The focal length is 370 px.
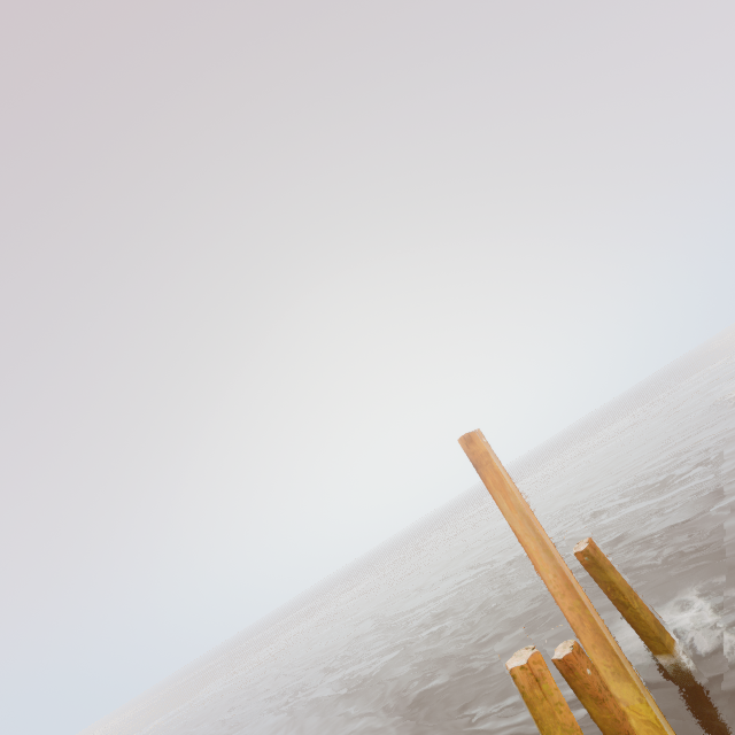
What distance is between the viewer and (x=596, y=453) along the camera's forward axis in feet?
180

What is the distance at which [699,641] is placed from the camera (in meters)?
8.51

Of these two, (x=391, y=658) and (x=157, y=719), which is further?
(x=157, y=719)

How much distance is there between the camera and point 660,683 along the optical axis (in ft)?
26.3

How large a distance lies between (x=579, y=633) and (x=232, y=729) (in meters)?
34.3

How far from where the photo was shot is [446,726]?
37.0 feet

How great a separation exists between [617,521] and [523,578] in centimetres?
593

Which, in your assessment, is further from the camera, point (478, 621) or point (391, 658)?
point (391, 658)

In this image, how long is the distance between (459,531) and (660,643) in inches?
2504

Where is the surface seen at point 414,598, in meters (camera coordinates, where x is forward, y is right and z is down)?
(32.56, 4.12, 20.50)

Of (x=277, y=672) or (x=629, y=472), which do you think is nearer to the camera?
(x=629, y=472)

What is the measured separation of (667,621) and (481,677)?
644 centimetres

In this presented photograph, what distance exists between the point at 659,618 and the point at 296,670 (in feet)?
112

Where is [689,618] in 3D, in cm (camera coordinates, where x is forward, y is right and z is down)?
(944, 827, 644)

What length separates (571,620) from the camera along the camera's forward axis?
173 inches

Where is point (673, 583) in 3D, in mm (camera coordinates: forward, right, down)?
(11305, 9415, 6659)

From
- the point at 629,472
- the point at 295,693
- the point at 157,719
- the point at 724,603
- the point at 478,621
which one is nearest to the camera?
the point at 724,603

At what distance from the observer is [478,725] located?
34.1ft

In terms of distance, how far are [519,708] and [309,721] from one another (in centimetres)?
1425

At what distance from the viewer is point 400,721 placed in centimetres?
1323

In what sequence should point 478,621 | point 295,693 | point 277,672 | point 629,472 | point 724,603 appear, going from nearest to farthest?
point 724,603 → point 478,621 → point 295,693 → point 629,472 → point 277,672

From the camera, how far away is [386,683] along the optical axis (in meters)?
17.5

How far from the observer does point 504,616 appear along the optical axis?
55.0 feet
